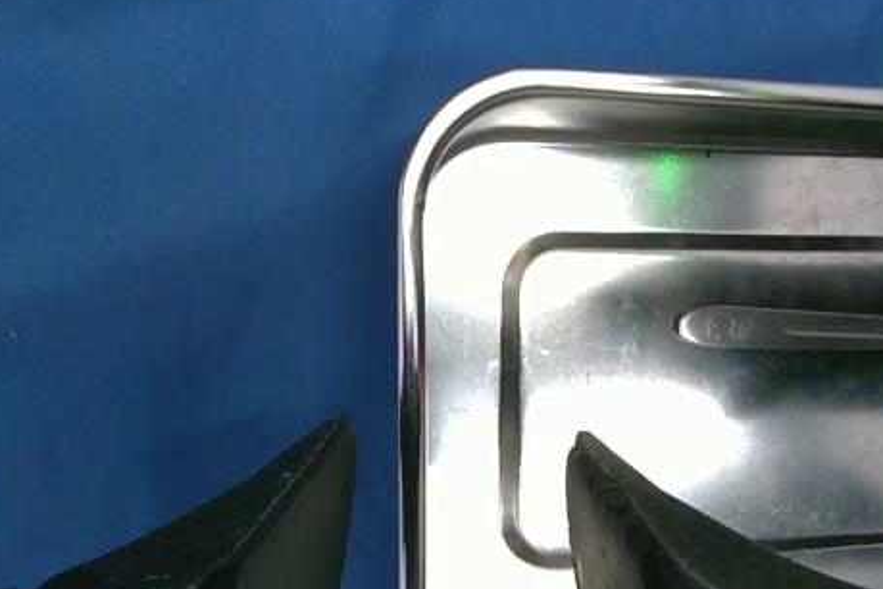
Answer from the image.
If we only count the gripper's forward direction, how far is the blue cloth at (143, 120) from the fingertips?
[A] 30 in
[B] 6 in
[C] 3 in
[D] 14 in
[C]
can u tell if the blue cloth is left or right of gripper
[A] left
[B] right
[A]
